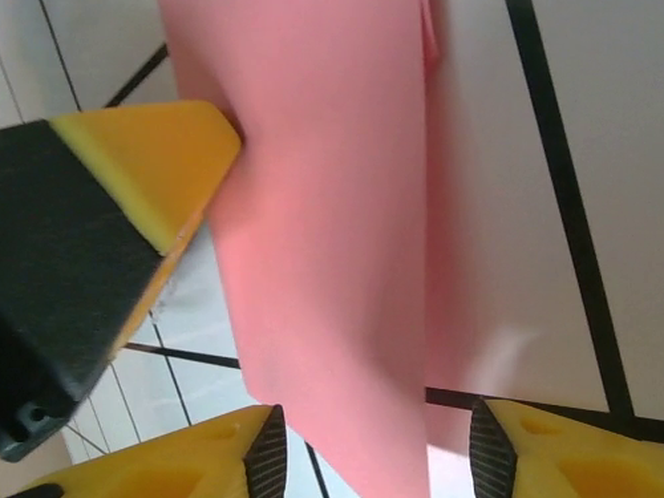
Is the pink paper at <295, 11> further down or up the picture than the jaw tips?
up
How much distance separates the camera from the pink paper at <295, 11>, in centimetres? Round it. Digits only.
11
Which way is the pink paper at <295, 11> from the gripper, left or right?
left
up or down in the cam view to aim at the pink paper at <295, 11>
up
